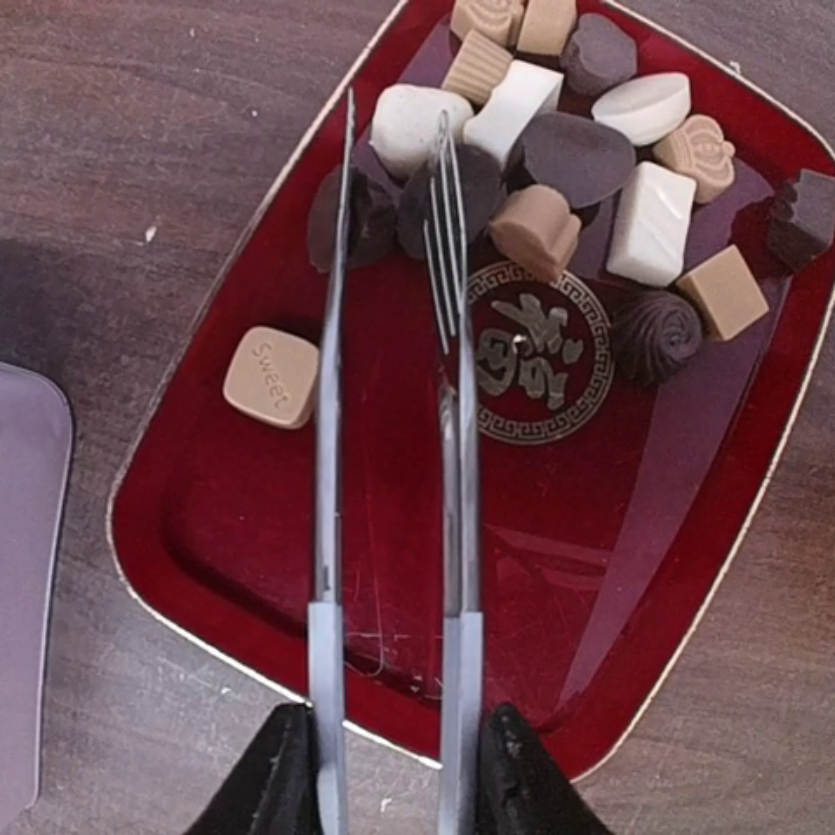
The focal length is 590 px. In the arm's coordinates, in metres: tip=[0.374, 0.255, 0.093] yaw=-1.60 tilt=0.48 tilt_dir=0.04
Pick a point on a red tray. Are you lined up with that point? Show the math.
Red tray: at (656, 574)
Going straight down, the gripper lands at: (404, 612)
Offset right in the picture ≈ 0.080 m
Offset up in the picture ≈ 0.007 m
Picture right, in the arm's axes = (cos(yaw), sin(yaw)) = (cos(-1.60), sin(-1.60)) = (-0.029, -1.000)
Picture up, in the arm's axes = (-sin(yaw), cos(yaw)) = (1.000, -0.029)
Move = offset right × picture right + offset up × picture up = 0.080 × (-0.029, -1.000) + 0.007 × (1.000, -0.029) = (0.005, -0.080) m
Goal = tip + move = (0.374, 0.255) + (0.005, -0.080) = (0.379, 0.175) m
Distance to move = √(0.005² + (-0.080)²) = 0.080 m
Lined up (within 0.02 m)? 0.080 ≥ 0.02, so no
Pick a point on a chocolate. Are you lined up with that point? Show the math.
Chocolate: at (587, 155)
Going straight down, the gripper lands at: (404, 612)
Offset right in the picture ≈ 0.056 m
Offset up in the picture ≈ 0.132 m
Picture right, in the arm's axes = (cos(yaw), sin(yaw)) = (cos(-1.60), sin(-1.60)) = (-0.029, -1.000)
Picture up, in the arm's axes = (-sin(yaw), cos(yaw)) = (1.000, -0.029)
Move = offset right × picture right + offset up × picture up = 0.056 × (-0.029, -1.000) + 0.132 × (1.000, -0.029) = (0.130, -0.060) m
Goal = tip + move = (0.374, 0.255) + (0.130, -0.060) = (0.504, 0.195) m
Distance to move = √(0.130² + (-0.060)²) = 0.143 m
Lined up (within 0.02 m)? 0.143 ≥ 0.02, so no
